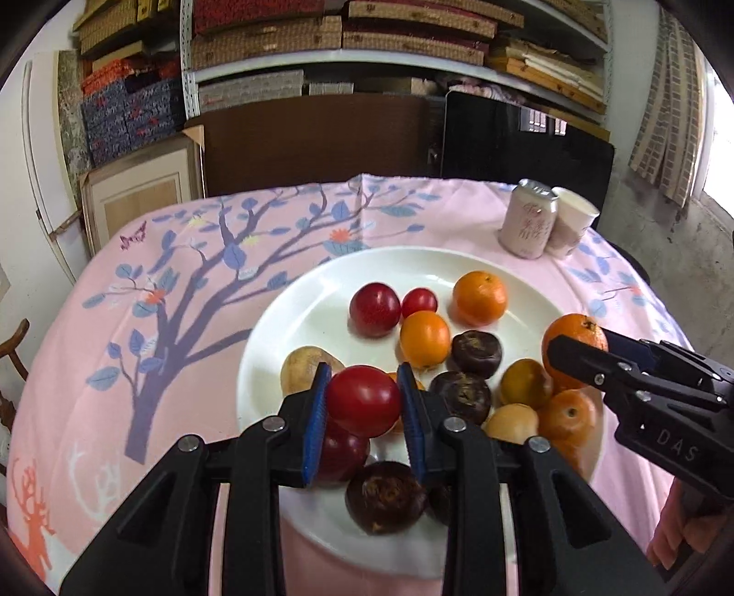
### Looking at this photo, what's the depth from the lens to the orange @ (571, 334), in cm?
12.2

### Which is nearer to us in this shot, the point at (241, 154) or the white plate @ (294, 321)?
white plate @ (294, 321)

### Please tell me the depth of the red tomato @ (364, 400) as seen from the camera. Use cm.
9.9

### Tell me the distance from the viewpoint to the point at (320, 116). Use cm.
80.9

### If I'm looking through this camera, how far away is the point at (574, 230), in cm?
28.1

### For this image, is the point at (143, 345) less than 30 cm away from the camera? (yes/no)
Yes

